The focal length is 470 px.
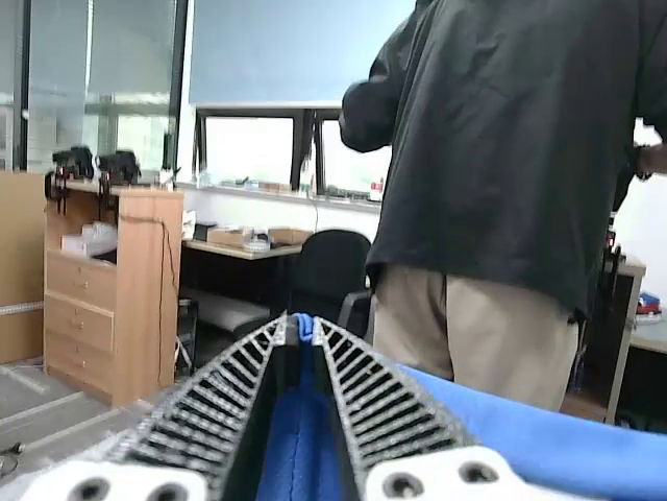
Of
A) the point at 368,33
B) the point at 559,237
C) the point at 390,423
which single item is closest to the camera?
the point at 390,423

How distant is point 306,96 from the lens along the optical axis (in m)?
2.765

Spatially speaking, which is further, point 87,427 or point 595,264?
point 87,427

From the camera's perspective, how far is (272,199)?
9.259 ft

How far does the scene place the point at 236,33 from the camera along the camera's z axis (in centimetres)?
306.3

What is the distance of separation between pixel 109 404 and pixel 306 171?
5.023 feet

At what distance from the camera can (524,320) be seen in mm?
645

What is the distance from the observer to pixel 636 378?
1438 millimetres

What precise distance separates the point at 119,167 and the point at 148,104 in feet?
5.269

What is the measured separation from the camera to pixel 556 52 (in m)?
0.613

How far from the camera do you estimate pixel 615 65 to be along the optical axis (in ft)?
2.013

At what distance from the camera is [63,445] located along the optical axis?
62.78 inches

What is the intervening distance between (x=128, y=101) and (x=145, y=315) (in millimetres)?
2018

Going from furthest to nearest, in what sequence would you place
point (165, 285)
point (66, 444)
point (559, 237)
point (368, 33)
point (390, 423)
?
point (368, 33) → point (165, 285) → point (66, 444) → point (559, 237) → point (390, 423)

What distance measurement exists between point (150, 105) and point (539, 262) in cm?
336.6

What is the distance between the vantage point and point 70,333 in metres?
2.037

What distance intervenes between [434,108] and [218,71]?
2770 mm

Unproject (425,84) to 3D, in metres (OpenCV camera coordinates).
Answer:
(0.153, -0.235, 0.698)

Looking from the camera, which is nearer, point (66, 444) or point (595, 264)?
point (595, 264)

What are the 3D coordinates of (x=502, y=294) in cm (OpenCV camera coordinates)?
(24.8, 6.9, 65.0)

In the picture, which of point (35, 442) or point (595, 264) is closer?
point (595, 264)

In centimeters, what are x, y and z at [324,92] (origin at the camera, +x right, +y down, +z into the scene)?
(1.6, -86.4, 269.9)

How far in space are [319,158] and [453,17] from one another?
200.3cm
